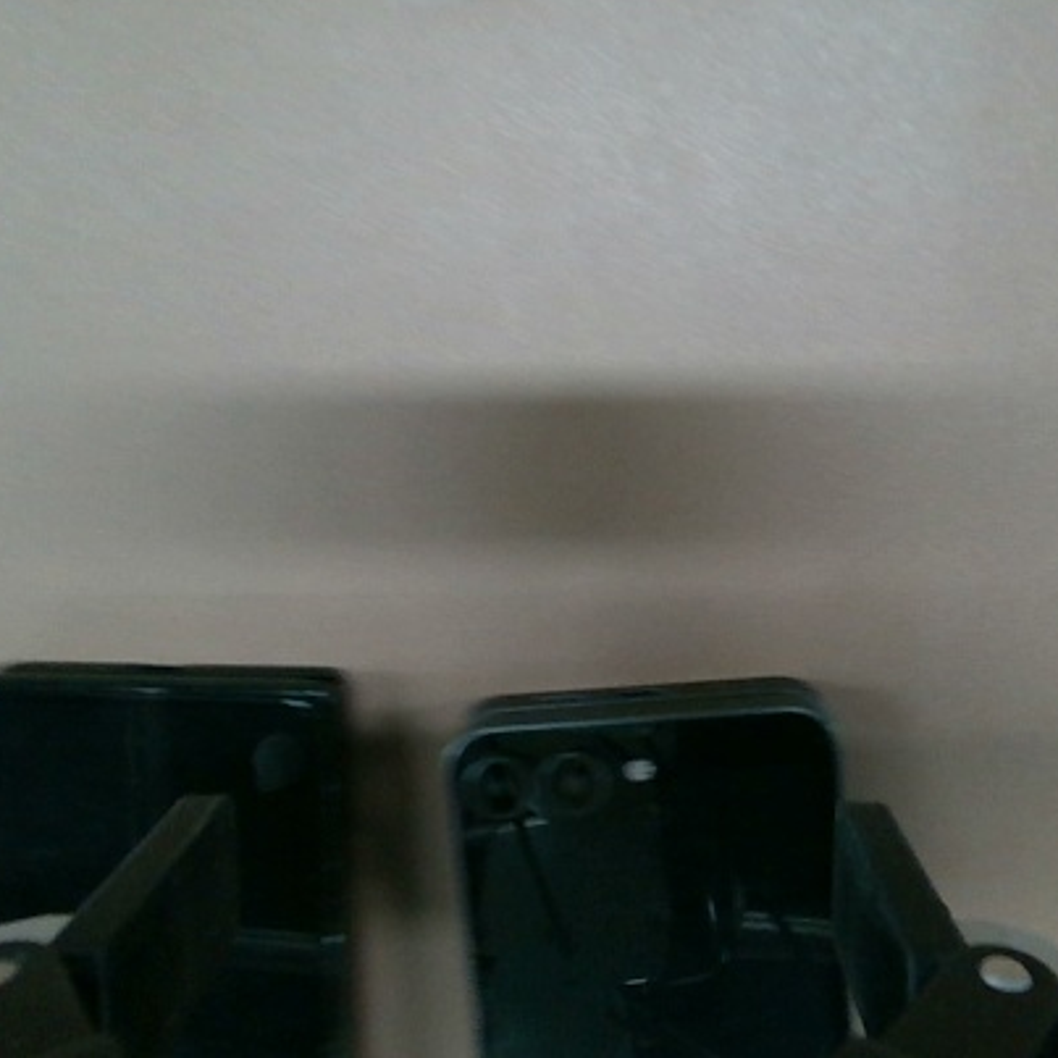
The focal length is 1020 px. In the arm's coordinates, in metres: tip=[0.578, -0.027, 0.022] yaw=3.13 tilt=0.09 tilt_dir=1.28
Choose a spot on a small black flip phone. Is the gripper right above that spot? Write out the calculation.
Small black flip phone: pixel (647, 859)
Going straight down, the gripper lands at: (546, 771)
Error right in the image: about 0.018 m
Error up in the image: about -0.016 m
Image right, in the arm's axes = (cos(yaw), sin(yaw)) = (cos(3.13), sin(3.13)) = (-1.000, 0.012)
Image up, in the arm's axes = (-sin(yaw), cos(yaw)) = (-0.012, -1.000)
Move = error right * image right + error up * image up = 0.018 * (-1.000, 0.012) + (-0.016) * (-0.012, -1.000) = (-0.018, 0.016) m
New position = tip + move = (0.578, -0.027) + (-0.018, 0.016) = (0.560, -0.011) m
Length of the move = sqrt((-0.018)^2 + 0.016^2) = 0.024 m
Lined up (within 0.02 m)? 0.024 >= 0.02, so no
